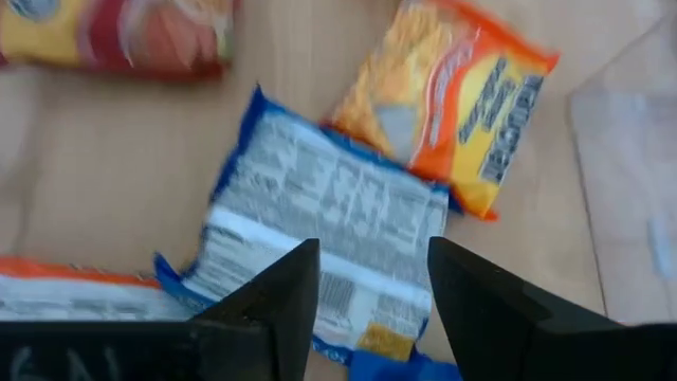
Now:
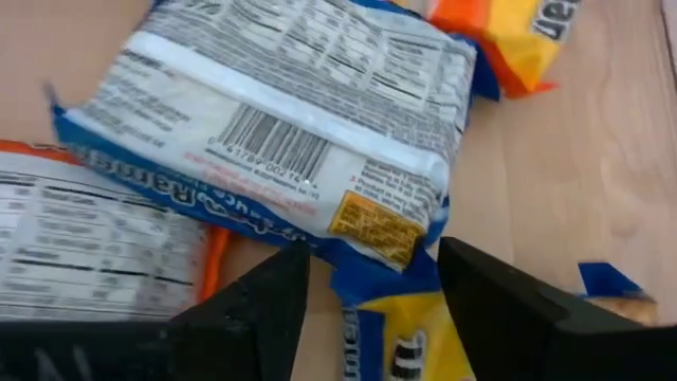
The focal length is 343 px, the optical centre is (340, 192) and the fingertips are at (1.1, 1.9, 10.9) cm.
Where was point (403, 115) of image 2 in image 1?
[402, 258]
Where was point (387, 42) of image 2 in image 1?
[389, 195]
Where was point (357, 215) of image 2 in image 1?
[374, 337]
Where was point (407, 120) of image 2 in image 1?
[405, 261]
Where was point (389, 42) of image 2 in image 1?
[390, 195]
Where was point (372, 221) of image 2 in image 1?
[384, 340]
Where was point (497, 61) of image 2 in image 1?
[460, 200]
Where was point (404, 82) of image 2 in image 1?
[401, 228]
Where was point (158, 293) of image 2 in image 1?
out of view
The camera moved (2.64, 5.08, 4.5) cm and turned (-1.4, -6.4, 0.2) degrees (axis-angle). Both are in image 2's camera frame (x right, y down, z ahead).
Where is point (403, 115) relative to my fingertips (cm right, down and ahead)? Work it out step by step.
Match in image 1: (402, 258)
Lens distortion: small
Without the rotation = (402, 258) rotated by (1.4, 6.4, -0.2) degrees = (442, 251)
Shift in y = 251 - 115 = 136 px
Pixels from centre = 251 - 192 = 59 px
Depth = (focal length * move down - pixels from centre * move ahead) / shift = (343 * 5.08 - 59 * 4.5) / 136 = (1742.44 - 265.5) / 136 = 1476.94 / 136 = 10.9 cm
Right of the camera = (x - centre x) * depth / focal length = (403 - 340) * 10.9 / 343 = 2.0 cm
Down from the camera = (y - centre y) * depth / focal length = (115 - 192) * 10.9 / 343 = -2.4 cm
Offset = (right, down, depth) - fingertips = (2.0, -2.4, 10.9) - (1.1, 1.9, 10.9) = (0.9, -4.3, 0.0) cm
Between the fingers? no
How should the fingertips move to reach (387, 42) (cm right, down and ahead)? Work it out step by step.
Match in image 1: (389, 195)
Lens distortion: small
Without the rotation = (389, 195) rotated by (1.4, 6.4, -0.2) degrees = (429, 186)
Shift in y = 186 - 42 = 144 px
Pixels from centre = 186 - 192 = -6 px
Depth = (focal length * move down - pixels from centre * move ahead) / shift = (343 * 5.08 - (-6) * 4.5) / 144 = (1742.44 - (-27)) / 144 = 1769.44 / 144 = 12.3 cm
Right of the camera = (x - centre x) * depth / focal length = (387 - 340) * 12.3 / 343 = 1.7 cm
Down from the camera = (y - centre y) * depth / focal length = (42 - 192) * 12.3 / 343 = -5.4 cm
Offset = (right, down, depth) - fingertips = (1.7, -5.4, 12.3) - (1.1, 1.9, 10.9) = (0.6, -7.3, 1.4) cm
Between the fingers? no
